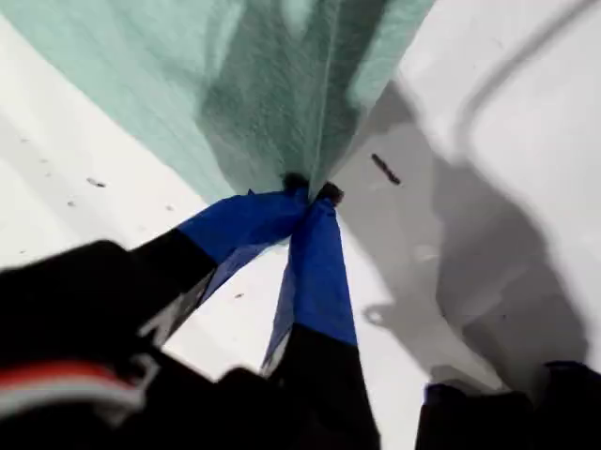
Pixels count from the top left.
- How far from the camera would you say pixel (599,227) is? A rough figure will do.
- Depth: 5 inches.
- Find the depth of pixel (598,124). A rough figure will do.
- Depth: 5 inches.
- Measure pixel (599,227) to pixel (596,55), straight line. A rough figure will do.
- About 2 inches.
- Give me the range from the camera to pixel (596,55). A rough figure will do.
- That's 4 inches.
